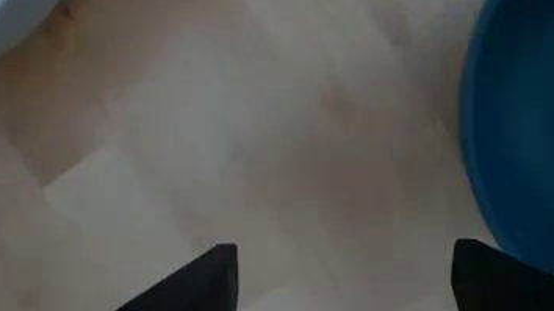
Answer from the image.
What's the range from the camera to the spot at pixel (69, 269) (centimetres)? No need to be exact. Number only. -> 25
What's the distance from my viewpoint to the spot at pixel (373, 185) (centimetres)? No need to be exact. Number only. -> 23
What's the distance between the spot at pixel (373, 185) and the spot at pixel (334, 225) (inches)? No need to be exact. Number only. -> 1
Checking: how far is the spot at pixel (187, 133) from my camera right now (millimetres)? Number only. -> 241
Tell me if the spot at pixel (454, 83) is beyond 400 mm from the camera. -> no
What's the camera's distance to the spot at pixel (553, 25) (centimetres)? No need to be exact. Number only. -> 21
